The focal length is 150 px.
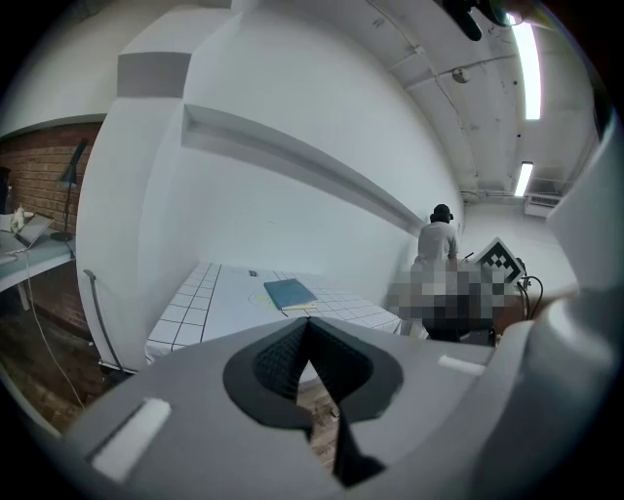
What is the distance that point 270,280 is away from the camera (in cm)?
69.5

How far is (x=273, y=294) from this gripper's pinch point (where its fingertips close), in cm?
45.5

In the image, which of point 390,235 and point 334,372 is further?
point 390,235

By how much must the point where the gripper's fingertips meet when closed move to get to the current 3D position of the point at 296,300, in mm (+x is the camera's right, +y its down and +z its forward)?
(-56, 129, 393)

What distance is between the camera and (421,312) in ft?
0.58

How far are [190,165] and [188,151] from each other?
7.7cm

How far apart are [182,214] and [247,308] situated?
592 millimetres

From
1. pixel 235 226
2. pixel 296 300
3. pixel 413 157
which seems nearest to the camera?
pixel 296 300

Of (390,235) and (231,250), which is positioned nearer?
(231,250)

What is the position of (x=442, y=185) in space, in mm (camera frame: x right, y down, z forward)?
(2048, -992, 1728)

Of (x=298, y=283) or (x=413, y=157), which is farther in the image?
(x=413, y=157)

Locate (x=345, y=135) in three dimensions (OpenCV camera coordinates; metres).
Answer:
(0.218, -0.701, 0.763)

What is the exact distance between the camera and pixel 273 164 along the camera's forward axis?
75.0cm

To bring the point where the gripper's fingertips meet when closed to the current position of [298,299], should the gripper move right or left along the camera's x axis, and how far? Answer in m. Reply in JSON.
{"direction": "left", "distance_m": 0.049}

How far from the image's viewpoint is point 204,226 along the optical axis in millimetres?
648

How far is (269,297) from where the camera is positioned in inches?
20.20

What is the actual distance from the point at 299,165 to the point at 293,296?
29.19 inches

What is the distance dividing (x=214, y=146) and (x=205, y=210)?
336mm

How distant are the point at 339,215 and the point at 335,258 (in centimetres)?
31.5

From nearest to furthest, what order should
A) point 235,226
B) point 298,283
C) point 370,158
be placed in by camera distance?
point 298,283 < point 235,226 < point 370,158

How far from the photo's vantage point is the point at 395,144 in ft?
3.33

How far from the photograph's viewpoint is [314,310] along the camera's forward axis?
499 mm

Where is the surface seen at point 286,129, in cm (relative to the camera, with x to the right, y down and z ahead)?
(-11.8, -58.3, 59.8)

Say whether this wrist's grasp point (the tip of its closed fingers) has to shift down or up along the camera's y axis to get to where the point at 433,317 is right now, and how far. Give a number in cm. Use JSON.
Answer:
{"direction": "down", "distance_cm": 4.4}

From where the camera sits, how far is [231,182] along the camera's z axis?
67.0 centimetres

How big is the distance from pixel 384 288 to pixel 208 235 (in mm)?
1652

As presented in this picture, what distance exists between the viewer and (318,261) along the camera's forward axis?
1.00 m
